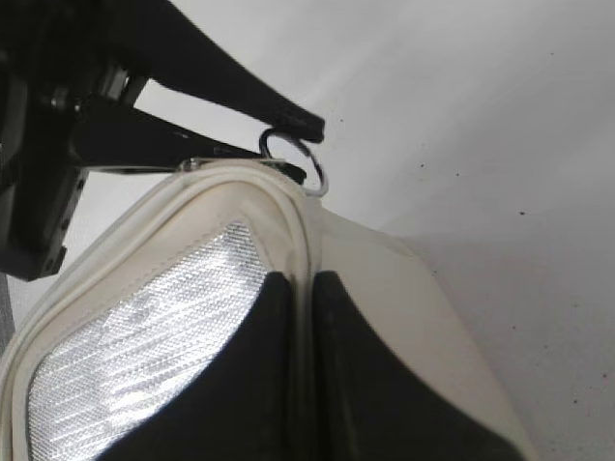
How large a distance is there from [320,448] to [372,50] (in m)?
0.220

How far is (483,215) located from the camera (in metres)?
0.204

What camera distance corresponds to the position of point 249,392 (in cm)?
7.1

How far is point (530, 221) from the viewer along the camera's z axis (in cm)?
19.4

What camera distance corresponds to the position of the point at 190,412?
0.067m

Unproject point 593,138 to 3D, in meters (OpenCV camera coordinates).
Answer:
(0.113, -0.037, 0.188)

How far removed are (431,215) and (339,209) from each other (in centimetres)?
4.8

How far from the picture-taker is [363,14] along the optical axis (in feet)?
0.871

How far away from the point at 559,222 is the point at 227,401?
0.164 m

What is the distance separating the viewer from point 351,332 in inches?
3.49

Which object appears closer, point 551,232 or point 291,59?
point 551,232

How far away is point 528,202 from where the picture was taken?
19.6 cm

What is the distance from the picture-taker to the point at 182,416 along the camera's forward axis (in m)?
0.066

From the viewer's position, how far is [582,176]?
18.7cm

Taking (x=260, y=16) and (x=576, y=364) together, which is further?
(x=260, y=16)

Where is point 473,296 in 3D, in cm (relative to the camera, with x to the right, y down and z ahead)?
(6.9, 2.7, 19.9)

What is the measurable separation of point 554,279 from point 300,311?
0.406 feet

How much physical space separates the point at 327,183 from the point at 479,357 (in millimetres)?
110

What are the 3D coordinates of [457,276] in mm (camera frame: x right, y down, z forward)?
(64, 20, 204)

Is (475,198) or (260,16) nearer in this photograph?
(475,198)

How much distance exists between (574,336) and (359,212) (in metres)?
0.106
